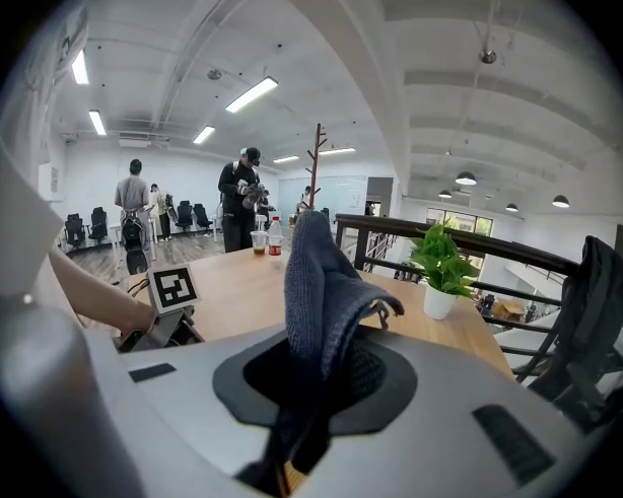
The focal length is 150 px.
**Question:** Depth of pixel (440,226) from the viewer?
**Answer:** Roughly 37 centimetres

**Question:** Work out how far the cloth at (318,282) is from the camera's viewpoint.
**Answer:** Roughly 9 centimetres

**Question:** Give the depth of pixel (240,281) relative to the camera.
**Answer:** Roughly 52 centimetres

